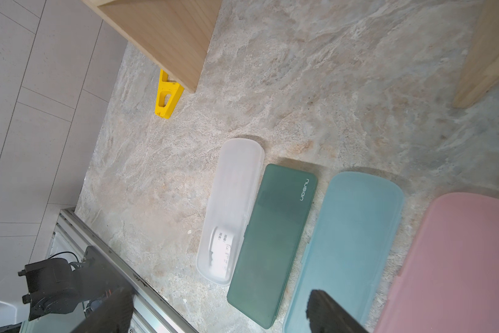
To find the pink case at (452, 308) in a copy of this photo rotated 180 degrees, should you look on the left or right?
left
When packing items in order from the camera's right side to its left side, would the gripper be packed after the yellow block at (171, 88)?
no
